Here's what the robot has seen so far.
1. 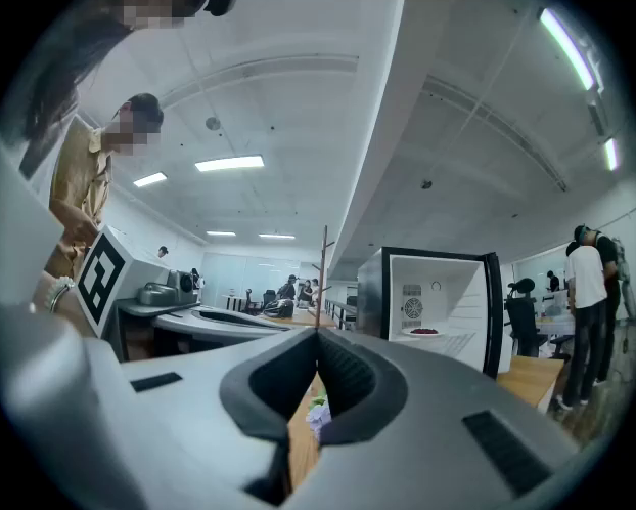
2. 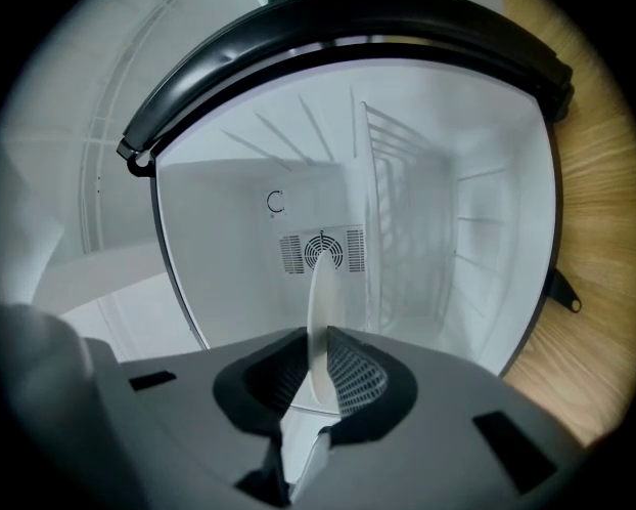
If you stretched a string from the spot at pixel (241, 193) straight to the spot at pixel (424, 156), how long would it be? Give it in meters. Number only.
0.33
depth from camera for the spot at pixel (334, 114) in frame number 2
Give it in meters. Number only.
0.11
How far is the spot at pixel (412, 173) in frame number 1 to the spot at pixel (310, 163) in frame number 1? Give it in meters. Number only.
1.59
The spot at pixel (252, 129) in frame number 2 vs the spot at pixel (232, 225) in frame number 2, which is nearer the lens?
spot at pixel (252, 129) in frame number 2
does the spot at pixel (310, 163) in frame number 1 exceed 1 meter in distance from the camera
yes
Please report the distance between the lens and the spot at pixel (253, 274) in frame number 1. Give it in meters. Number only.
4.44
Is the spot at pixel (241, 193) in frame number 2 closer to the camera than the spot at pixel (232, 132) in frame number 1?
yes
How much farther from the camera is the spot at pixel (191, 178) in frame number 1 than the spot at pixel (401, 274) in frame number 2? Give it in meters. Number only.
2.13
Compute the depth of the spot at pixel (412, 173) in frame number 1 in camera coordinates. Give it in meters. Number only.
2.01
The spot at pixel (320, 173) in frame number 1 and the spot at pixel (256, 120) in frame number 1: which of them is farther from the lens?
spot at pixel (320, 173) in frame number 1
